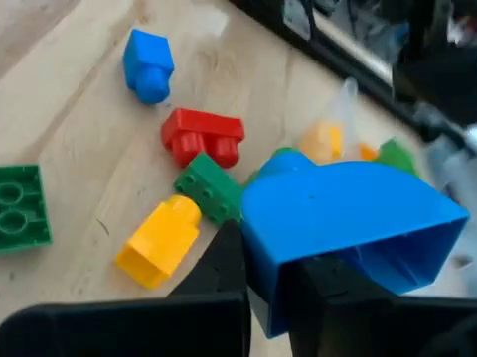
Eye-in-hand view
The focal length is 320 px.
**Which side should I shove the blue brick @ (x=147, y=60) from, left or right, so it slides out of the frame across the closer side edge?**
right

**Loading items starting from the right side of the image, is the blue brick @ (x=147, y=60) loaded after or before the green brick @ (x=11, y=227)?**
before

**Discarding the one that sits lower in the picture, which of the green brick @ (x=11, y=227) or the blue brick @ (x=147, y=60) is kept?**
the blue brick

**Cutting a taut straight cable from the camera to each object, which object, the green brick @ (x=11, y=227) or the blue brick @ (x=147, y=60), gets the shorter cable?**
the green brick

